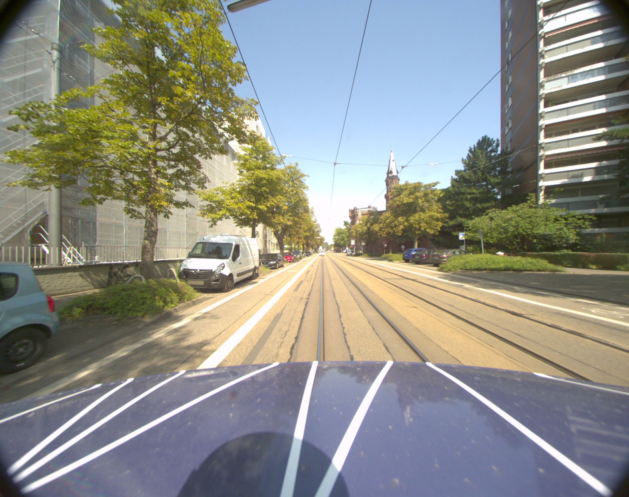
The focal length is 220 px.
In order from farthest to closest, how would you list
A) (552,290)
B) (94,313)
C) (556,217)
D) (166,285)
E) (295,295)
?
(556,217), (552,290), (295,295), (166,285), (94,313)

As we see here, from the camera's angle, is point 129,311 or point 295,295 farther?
point 295,295

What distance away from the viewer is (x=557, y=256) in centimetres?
1548

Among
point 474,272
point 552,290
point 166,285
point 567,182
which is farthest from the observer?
point 567,182

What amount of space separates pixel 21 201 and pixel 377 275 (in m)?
20.3

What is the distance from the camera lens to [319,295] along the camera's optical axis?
367 inches

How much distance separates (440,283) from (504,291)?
2.58 metres

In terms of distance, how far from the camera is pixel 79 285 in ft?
26.7

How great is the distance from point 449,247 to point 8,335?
3457cm

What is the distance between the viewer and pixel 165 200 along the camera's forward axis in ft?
23.9

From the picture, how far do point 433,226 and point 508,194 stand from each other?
1101cm

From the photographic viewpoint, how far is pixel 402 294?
8809mm

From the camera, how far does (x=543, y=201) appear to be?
21.4 metres

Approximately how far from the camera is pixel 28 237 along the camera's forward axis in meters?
12.0

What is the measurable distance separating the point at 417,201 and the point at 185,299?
26990 mm

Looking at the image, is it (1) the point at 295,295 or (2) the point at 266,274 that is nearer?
(1) the point at 295,295

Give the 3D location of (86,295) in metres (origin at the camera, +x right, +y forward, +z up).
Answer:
(-8.62, 8.31, -1.69)

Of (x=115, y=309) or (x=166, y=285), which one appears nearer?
(x=115, y=309)

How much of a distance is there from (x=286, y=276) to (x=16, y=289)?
11.4 meters

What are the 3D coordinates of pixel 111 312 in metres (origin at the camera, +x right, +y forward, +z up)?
(-4.94, 5.33, -1.48)

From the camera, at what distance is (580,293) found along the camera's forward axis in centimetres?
853

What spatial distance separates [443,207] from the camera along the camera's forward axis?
106 ft

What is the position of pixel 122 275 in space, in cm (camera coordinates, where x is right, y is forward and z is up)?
(-863, 987, -109)
